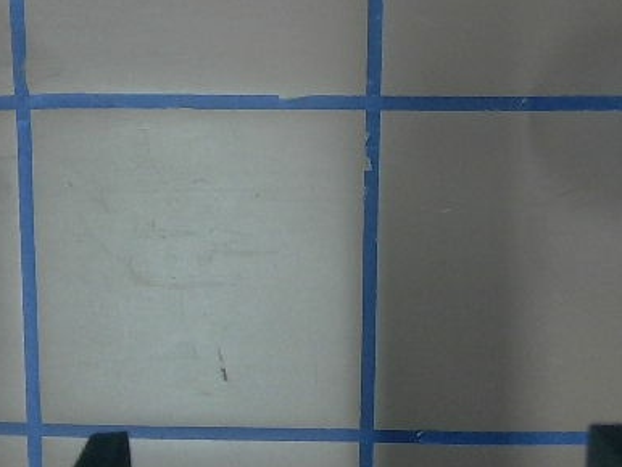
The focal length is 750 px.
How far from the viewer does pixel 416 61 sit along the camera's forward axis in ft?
1.641

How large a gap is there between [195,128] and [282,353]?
0.172 meters

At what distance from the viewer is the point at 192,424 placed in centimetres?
55.5

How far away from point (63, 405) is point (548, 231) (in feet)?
1.213

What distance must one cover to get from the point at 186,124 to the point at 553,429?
340 mm

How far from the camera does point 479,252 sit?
526 millimetres

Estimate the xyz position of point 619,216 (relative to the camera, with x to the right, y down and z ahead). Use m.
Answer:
(0.213, -0.012, 0.519)

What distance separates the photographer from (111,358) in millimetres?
546

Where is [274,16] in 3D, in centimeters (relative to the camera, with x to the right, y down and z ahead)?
(-2.5, -14.7, 49.6)

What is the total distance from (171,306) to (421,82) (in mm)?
236

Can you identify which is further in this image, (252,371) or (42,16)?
(252,371)

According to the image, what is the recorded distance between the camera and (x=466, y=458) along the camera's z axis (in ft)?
1.823

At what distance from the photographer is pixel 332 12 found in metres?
0.495

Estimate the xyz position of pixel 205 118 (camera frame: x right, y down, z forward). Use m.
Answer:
(-0.073, -0.080, 0.511)

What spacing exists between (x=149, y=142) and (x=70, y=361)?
17.1 cm

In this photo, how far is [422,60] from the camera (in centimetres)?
50.0

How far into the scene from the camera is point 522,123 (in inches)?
19.97

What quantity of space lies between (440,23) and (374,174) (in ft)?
0.367

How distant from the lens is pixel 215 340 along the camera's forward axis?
1.779 feet

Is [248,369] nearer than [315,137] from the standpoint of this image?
No
